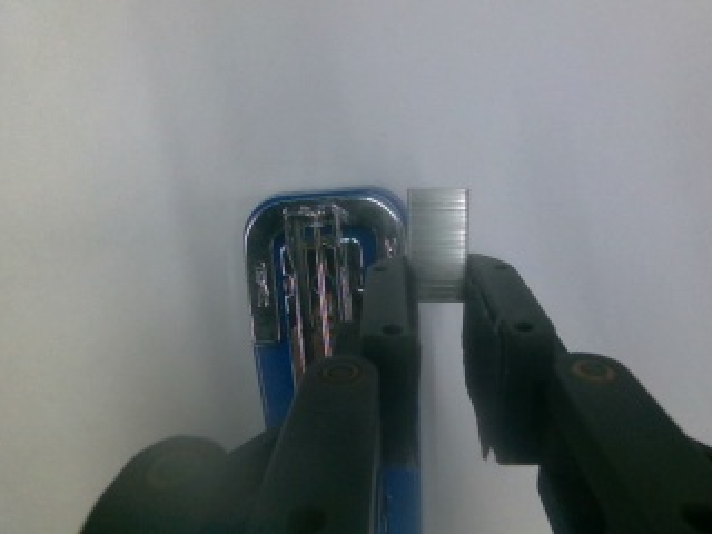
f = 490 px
Any idea how far pixel (x=390, y=417) is from pixel (x=30, y=305) in centimeters? Digits only.
16.5
Distance of pixel (x=30, y=305) from the lens in centimeters? Digits only.
18.4
Looking at this photo, what's the depth of pixel (x=617, y=281) in centimeters? Digits only.
17.0
which one closer to camera, pixel (x=96, y=341) or pixel (x=390, y=417)?
pixel (x=390, y=417)
the depth at pixel (x=437, y=181) in centimeters? Digits only.
17.3
